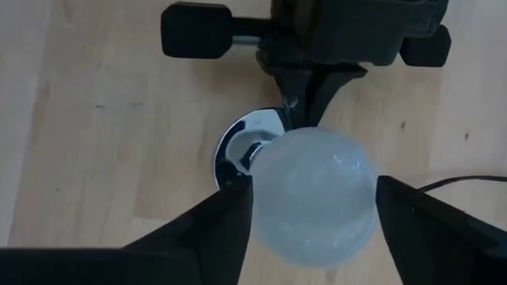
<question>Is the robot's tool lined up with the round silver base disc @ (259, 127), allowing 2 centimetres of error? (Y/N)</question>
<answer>N.</answer>
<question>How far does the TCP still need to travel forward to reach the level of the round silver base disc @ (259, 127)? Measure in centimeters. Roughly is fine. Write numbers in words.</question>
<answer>Fourteen centimetres.</answer>
